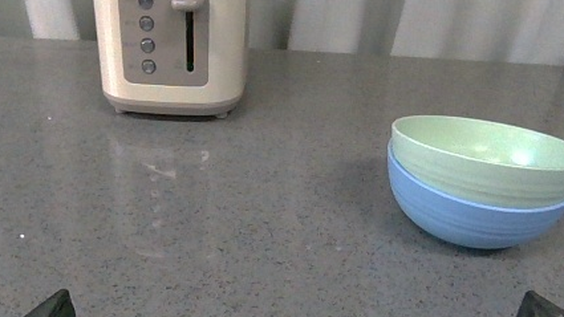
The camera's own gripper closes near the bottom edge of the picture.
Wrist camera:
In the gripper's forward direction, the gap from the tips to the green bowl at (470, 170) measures 22 cm.
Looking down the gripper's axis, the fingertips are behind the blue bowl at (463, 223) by 22 cm.
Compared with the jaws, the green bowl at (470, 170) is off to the right.
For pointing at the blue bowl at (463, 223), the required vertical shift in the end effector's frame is down.
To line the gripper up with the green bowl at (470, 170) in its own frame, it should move 14 cm to the right and 8 cm down.
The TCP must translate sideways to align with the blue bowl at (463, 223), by 14 cm to the right.
